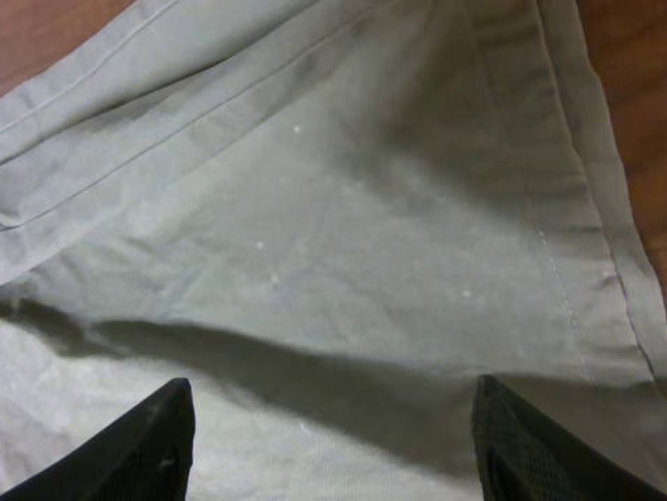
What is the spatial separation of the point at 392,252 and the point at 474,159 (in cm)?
4.5

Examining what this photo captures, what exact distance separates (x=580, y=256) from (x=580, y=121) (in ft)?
0.150

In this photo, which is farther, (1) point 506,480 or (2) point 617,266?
(2) point 617,266

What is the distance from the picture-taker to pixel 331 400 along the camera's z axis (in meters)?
0.185

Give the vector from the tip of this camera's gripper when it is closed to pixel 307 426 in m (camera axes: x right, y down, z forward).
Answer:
(-0.010, 0.039, 0.093)

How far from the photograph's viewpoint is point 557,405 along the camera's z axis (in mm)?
162

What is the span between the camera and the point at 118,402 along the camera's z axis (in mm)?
215

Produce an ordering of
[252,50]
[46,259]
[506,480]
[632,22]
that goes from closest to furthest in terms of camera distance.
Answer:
[506,480] < [632,22] < [252,50] < [46,259]

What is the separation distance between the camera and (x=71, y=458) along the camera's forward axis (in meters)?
0.062

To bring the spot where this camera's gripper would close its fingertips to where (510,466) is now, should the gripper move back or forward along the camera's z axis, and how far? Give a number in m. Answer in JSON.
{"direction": "back", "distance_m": 0.018}

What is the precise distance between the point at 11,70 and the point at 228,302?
0.503ft

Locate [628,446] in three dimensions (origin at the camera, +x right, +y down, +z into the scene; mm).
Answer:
(102, 67, 154)

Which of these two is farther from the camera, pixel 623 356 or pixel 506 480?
pixel 623 356

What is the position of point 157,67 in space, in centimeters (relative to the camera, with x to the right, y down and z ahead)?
(-7.5, -7.8, 19.0)

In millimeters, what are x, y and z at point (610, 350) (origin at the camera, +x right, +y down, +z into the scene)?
(97, 35, 156)

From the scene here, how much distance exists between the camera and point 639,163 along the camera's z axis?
0.483ft

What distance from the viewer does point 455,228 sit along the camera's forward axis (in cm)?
16.5

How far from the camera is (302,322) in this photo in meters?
0.186

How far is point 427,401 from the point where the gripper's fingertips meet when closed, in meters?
0.093

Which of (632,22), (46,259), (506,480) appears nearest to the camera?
(506,480)

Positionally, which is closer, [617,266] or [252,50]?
[617,266]

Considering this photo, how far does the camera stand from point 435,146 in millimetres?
164

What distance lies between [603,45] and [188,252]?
6.84 inches

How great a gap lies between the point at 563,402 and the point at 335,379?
0.085 m

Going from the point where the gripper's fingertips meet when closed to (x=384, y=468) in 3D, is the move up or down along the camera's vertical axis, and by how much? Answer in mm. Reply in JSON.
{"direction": "down", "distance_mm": 53}

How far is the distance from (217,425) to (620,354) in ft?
0.534

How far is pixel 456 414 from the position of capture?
0.173m
